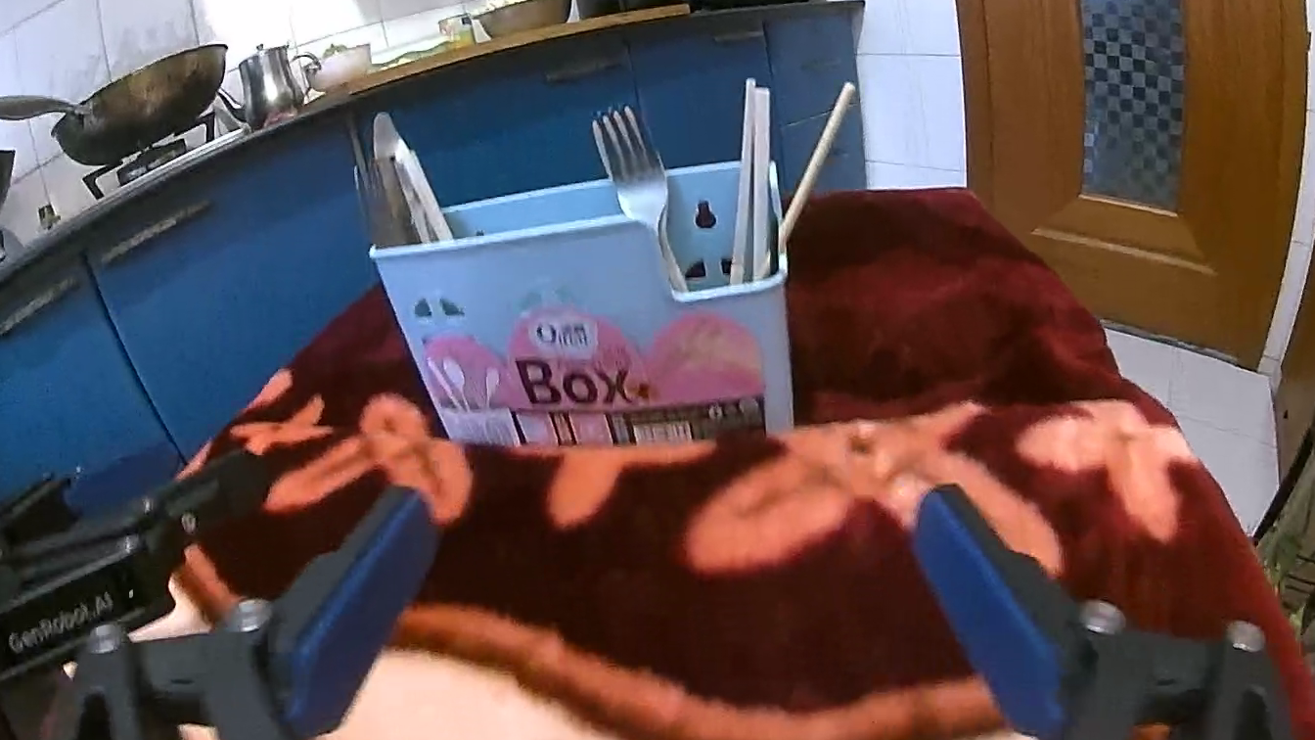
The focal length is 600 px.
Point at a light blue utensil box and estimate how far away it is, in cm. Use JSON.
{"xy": [547, 327], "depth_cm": 25.1}
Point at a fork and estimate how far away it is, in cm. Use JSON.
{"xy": [628, 155], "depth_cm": 27.1}
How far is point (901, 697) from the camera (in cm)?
13.9
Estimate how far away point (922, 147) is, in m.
1.400
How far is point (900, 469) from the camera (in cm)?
22.2
